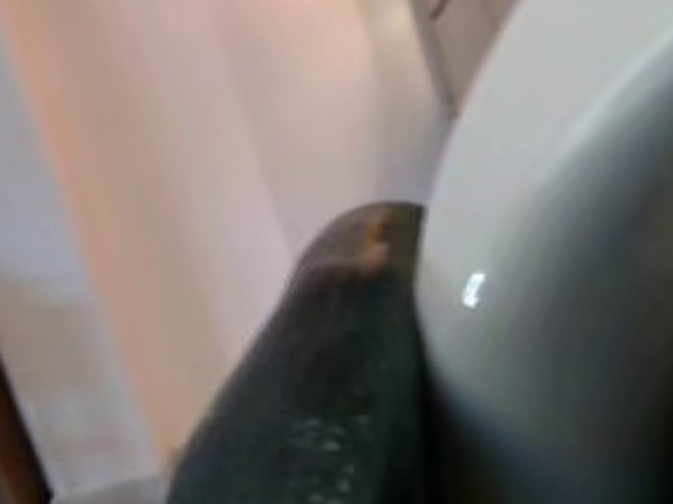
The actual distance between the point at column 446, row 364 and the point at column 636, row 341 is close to 0.5 in.
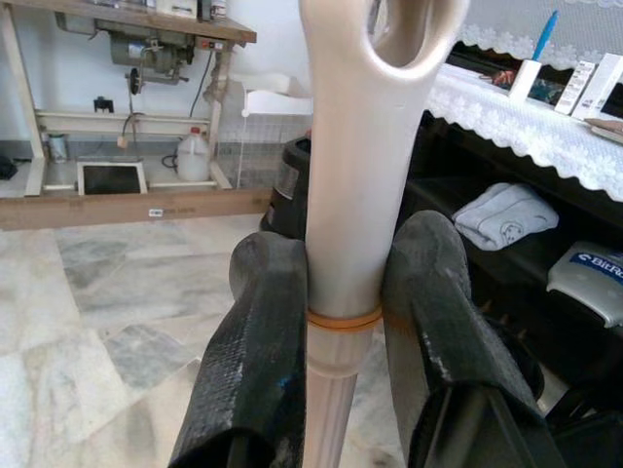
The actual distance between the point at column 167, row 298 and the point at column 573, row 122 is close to 46.9 in.
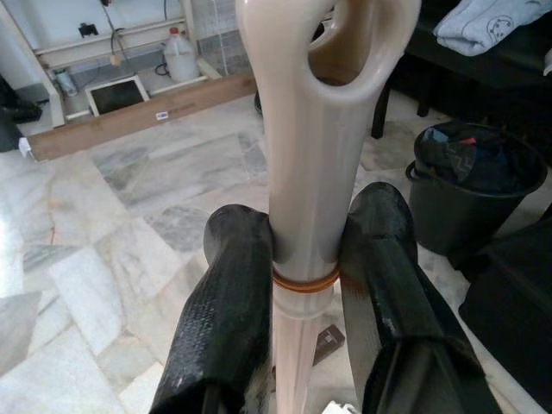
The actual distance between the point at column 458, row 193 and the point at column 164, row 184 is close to 37.1 in.
